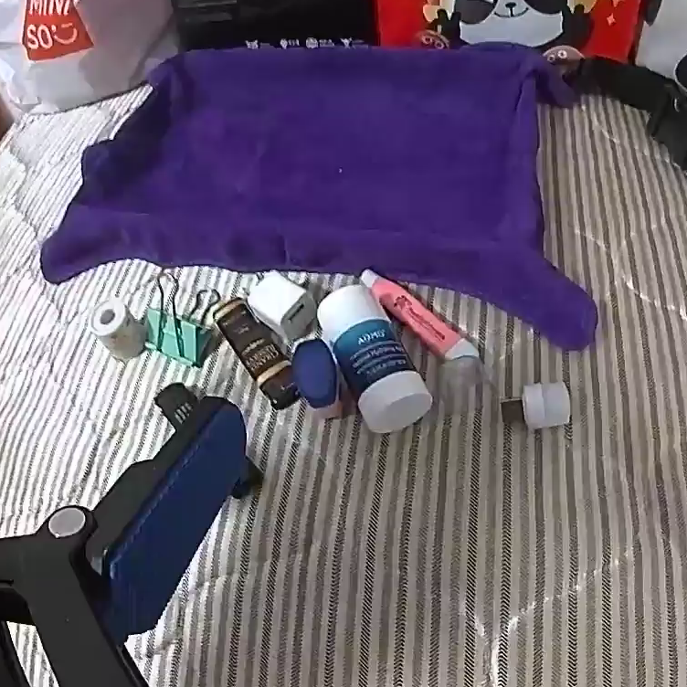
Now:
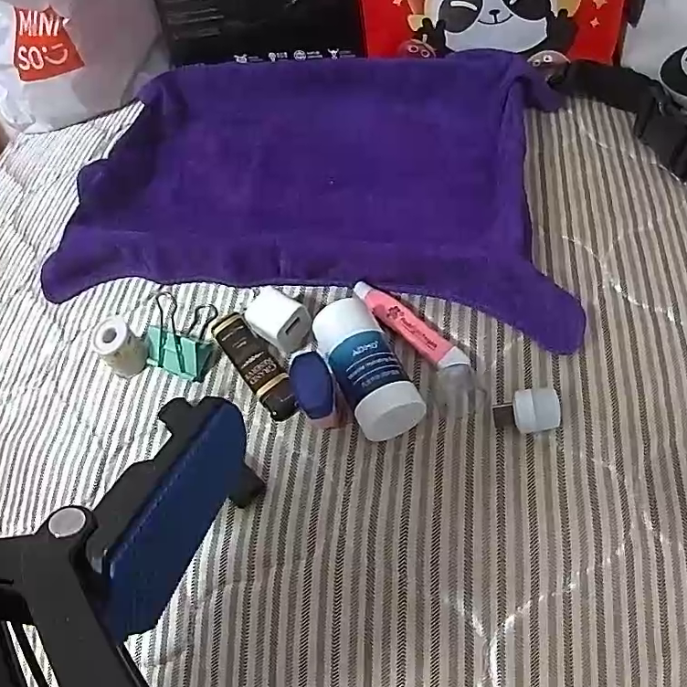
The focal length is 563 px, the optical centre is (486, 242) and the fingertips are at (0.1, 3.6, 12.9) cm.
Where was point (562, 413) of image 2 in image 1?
[571, 409]
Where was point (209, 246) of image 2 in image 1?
[213, 230]
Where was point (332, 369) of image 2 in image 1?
[336, 357]
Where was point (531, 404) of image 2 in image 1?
[540, 399]
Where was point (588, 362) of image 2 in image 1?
[599, 358]
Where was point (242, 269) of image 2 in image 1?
[246, 255]
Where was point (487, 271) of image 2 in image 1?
[497, 264]
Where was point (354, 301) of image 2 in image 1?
[360, 289]
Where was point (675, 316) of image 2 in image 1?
out of view
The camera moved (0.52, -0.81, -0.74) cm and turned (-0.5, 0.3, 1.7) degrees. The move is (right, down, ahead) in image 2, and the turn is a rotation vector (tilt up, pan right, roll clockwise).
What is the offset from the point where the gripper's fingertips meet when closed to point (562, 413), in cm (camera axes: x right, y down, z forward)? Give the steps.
In image 1: (571, 409)
Lens distortion: too large to triangulate
Depth ≈ 29.8 cm
Right of the camera ≈ 4.2 cm
Down from the camera ≈ 9.4 cm
Offset = (right, down, depth) - fingertips = (4.2, 9.4, 29.8) - (0.1, 3.6, 12.9) = (4.1, 5.8, 16.9) cm
Is that point where the fingertips would close? no
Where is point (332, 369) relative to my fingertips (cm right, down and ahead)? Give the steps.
In image 1: (336, 357)
Lens distortion: small
Without the rotation = (336, 357) rotated by (0.5, -0.3, -1.7) degrees = (337, 356)
Disparity in y = 356 - 369 = -13 px
Pixels from centre = 356 - 242 = 114 px
Depth = (focal length * move down - pixels from centre * move ahead) / disparity = (563 * (-0.81) - 114 * (-0.74)) / (-13) = (-456.03 - (-84.36)) / (-13) = -371.67 / (-13) = 28.6 cm
Right of the camera ≈ -8.2 cm
Down from the camera ≈ 6.8 cm
Offset = (right, down, depth) - fingertips = (-8.2, 6.8, 28.6) - (0.1, 3.6, 12.9) = (-8.3, 3.2, 15.7) cm
Is that point where the fingertips would close? no
